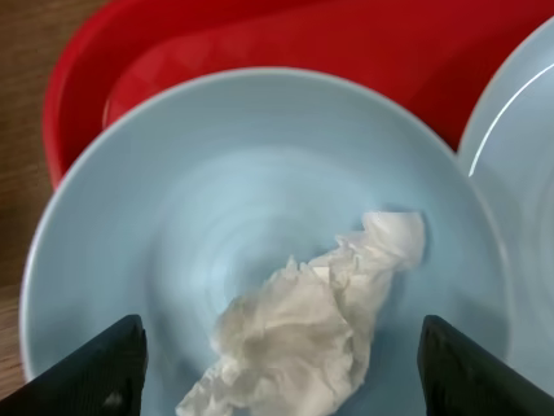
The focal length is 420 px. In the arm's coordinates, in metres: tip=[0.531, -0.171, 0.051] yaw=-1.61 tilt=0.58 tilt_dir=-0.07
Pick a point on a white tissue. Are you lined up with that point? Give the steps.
White tissue: pixel (295, 328)
Where the gripper would land: (281, 314)
Gap right in the image ≈ 0.004 m
Gap up in the image ≈ -0.004 m
Image right, in the arm's axes = (cos(yaw), sin(yaw)) = (cos(-1.61), sin(-1.61)) = (-0.039, -0.999)
Image up, in the arm's axes = (-sin(yaw), cos(yaw)) = (0.999, -0.039)
Move = gap right * image right + gap up * image up = 0.004 * (-0.039, -0.999) + (-0.004) * (0.999, -0.039) = (-0.004, -0.004) m
Target = tip + move = (0.531, -0.171) + (-0.004, -0.004) = (0.527, -0.175) m
Length of the move = sqrt((-0.004)^2 + (-0.004)^2) = 0.006 m
Lined up (within 0.02 m)? 0.006 < 0.02, so yes
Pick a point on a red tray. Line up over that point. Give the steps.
Red tray: pixel (417, 38)
Where the gripper would land: (281, 314)
Gap right in the image ≈ 0.052 m
Gap up in the image ≈ 0.101 m
Image right, in the arm's axes = (cos(yaw), sin(yaw)) = (cos(-1.61), sin(-1.61)) = (-0.039, -0.999)
Image up, in the arm's axes = (-sin(yaw), cos(yaw)) = (0.999, -0.039)
Move = gap right * image right + gap up * image up = 0.052 * (-0.039, -0.999) + 0.101 * (0.999, -0.039) = (0.099, -0.056) m
Target = tip + move = (0.531, -0.171) + (0.099, -0.056) = (0.630, -0.227) m
Length of the move = sqrt(0.099^2 + (-0.056)^2) = 0.114 m
Lined up before moving (within 0.02 m)? 0.114 >= 0.02, so no
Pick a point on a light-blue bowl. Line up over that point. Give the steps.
Light-blue bowl: pixel (241, 169)
Where the gripper would land: (281, 314)
Gap right in the image ≈ -0.015 m
Gap up in the image ≈ 0.047 m
Image right, in the arm's axes = (cos(yaw), sin(yaw)) = (cos(-1.61), sin(-1.61)) = (-0.039, -0.999)
Image up, in the arm's axes = (-sin(yaw), cos(yaw)) = (0.999, -0.039)
Move = gap right * image right + gap up * image up = -0.015 * (-0.039, -0.999) + 0.047 * (0.999, -0.039) = (0.048, 0.013) m
Target = tip + move = (0.531, -0.171) + (0.048, 0.013) = (0.579, -0.158) m
Length of the move = sqrt(0.048^2 + 0.013^2) = 0.050 m
Lined up before moving (within 0.02 m)? 0.050 >= 0.02, so no
